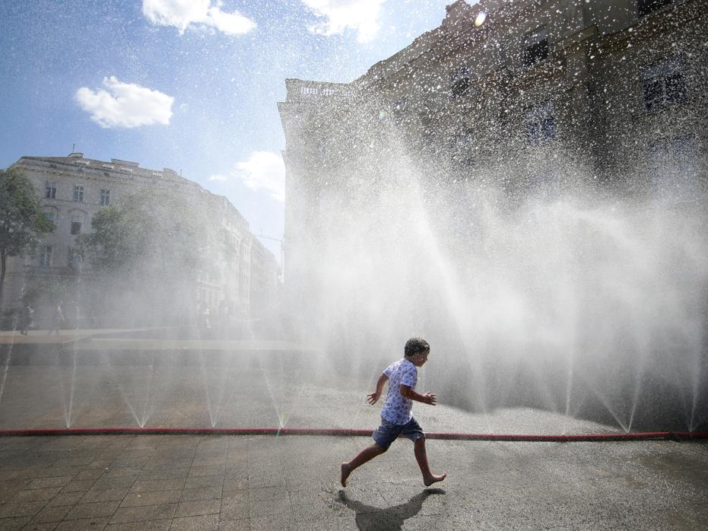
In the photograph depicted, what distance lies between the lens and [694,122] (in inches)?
497

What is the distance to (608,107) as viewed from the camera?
14.4m

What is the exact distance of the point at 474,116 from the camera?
1875cm

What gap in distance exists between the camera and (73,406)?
6.35m

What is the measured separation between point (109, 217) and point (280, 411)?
31.2 m

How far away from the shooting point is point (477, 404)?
6692 millimetres

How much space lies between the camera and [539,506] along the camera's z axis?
331cm

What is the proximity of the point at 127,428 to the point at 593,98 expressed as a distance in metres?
18.2

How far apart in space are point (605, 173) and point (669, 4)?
6307 millimetres

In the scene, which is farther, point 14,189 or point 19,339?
point 14,189

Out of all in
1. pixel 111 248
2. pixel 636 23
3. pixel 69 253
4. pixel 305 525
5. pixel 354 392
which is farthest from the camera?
pixel 69 253

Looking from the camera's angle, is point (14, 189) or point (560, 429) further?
point (14, 189)

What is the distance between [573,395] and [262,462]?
6050mm

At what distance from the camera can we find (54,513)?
120 inches

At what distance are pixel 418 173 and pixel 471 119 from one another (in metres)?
3.80

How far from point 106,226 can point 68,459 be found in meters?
31.4

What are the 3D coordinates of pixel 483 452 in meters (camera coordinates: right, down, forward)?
(1.60, 2.32, 4.58)

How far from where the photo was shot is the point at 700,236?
1166 cm

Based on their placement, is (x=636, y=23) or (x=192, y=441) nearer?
(x=192, y=441)

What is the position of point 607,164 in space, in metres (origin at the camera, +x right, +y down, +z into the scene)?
(9.62, -3.82, 14.01)

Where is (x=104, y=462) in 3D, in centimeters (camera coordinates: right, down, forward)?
(-277, 219, 409)

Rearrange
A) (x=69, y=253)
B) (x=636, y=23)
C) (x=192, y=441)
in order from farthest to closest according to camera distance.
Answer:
1. (x=69, y=253)
2. (x=636, y=23)
3. (x=192, y=441)

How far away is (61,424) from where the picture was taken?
5.38 metres
